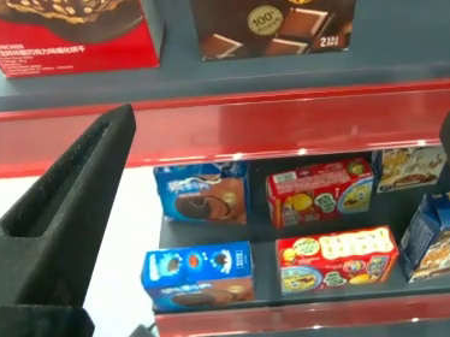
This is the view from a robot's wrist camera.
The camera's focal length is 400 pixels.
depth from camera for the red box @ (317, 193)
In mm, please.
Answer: 545 mm
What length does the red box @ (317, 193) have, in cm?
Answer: 14.8 cm
